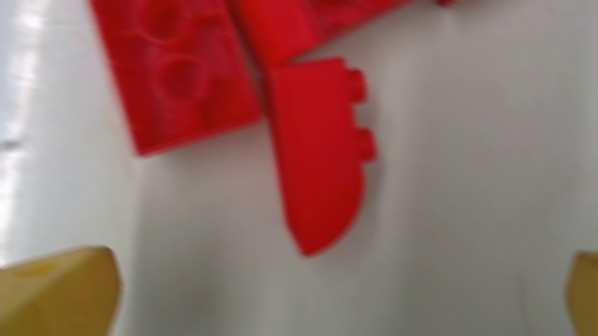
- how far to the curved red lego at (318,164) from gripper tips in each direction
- To get to the curved red lego at (318,164): 0.007 m left, 0.008 m up and 0.027 m forward.
